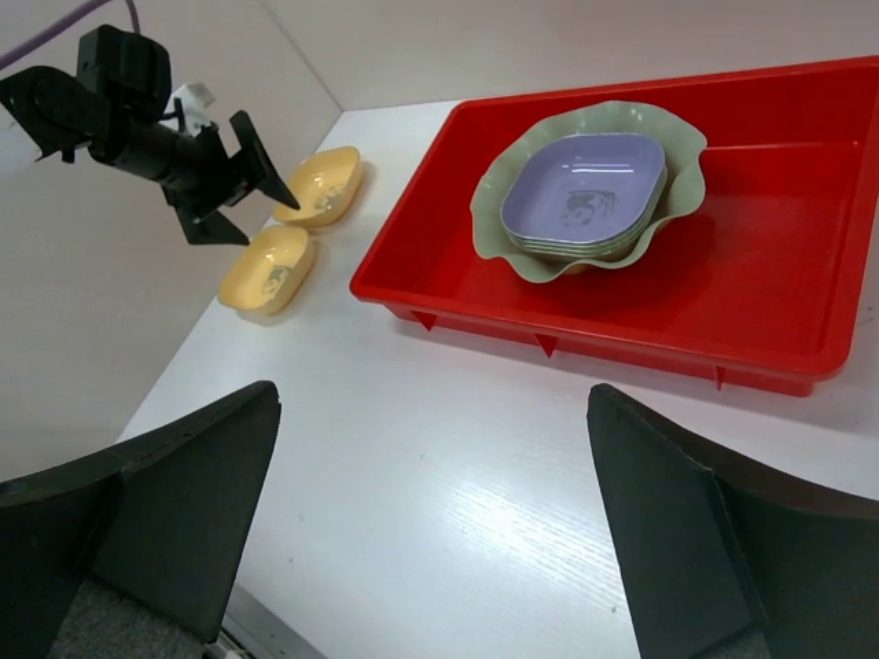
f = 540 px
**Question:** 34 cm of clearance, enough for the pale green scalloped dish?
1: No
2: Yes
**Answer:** 2

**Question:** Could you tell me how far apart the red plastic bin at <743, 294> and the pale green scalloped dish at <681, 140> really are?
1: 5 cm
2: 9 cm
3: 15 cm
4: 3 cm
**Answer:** 3

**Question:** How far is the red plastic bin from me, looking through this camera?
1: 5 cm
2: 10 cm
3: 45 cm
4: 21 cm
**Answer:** 3

